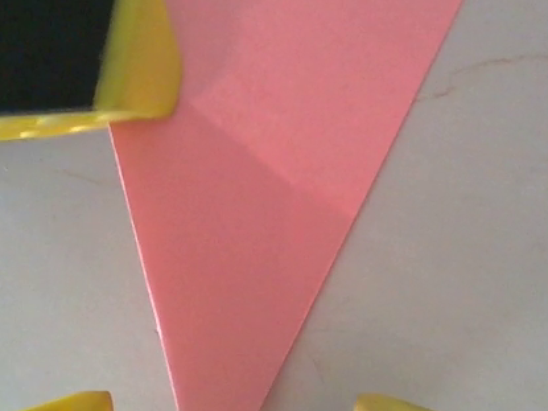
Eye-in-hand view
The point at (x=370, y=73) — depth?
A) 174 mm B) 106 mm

A

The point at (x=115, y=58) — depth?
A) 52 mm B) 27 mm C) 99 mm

C

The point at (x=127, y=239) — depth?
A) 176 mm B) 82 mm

A

